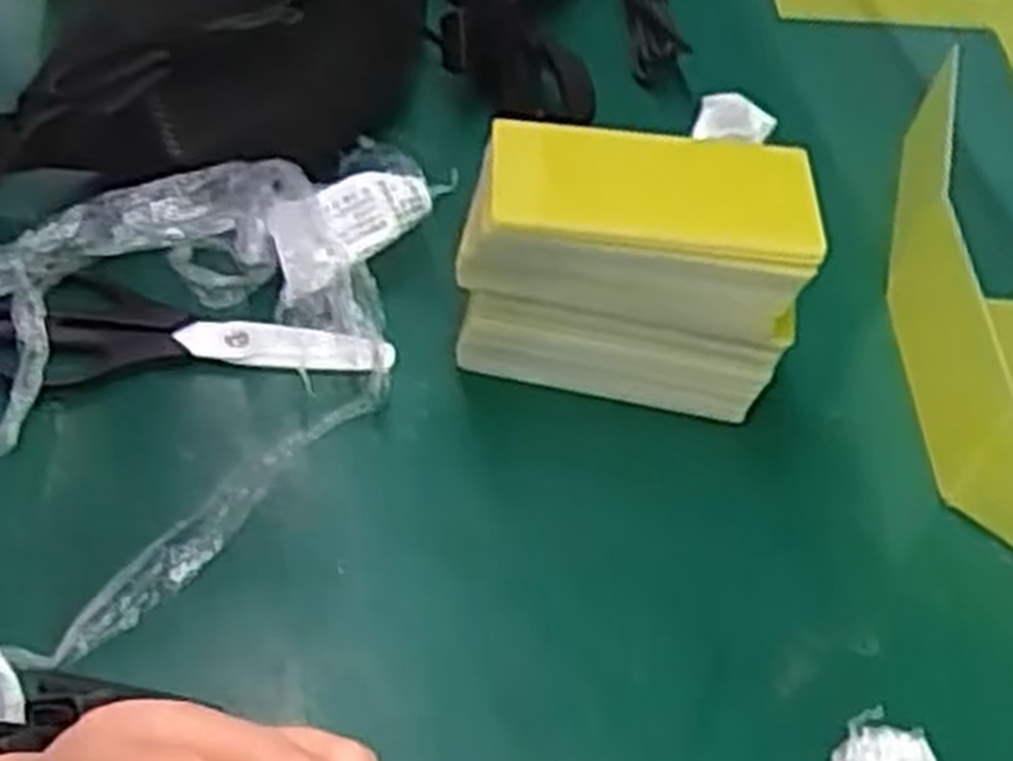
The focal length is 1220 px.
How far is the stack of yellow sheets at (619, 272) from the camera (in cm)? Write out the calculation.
Opposite edges: (455, 256), (826, 256)
Real span ≈ 17.4 cm
Span in pixels = 826 - 455 = 371 px
Depth = focal length × real span / span in pixels = 1220 × 17.4 / 371 = 57.2 cm
